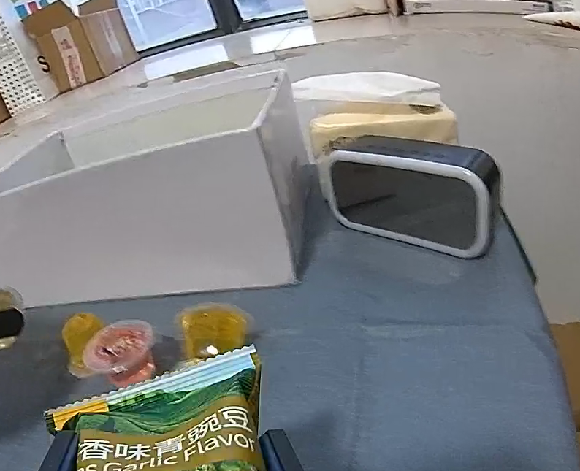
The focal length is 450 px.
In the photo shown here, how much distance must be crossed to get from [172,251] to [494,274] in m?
0.238

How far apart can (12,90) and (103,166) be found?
795 millimetres

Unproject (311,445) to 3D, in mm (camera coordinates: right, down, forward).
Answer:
(15, 103, 209)

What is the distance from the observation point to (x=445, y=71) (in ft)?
1.696

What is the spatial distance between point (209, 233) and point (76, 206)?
103 millimetres

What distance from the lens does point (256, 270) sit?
12.79 inches

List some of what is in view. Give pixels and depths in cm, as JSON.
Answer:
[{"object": "green garlic pea bag", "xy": [175, 407], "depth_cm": 11.1}]

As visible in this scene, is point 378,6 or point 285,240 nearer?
point 285,240

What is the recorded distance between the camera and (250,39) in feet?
2.526

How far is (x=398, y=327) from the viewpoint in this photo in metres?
0.273

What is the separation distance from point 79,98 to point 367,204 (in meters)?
0.543

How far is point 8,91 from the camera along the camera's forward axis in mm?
849

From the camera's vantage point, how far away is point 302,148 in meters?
0.459

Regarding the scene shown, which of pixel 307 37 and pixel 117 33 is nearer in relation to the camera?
pixel 307 37

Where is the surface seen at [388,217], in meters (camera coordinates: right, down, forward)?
(0.078, -0.016, 0.349)

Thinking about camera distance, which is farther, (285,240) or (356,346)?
(285,240)

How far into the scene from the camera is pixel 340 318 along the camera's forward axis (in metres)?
0.288

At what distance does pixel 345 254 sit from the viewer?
0.351m
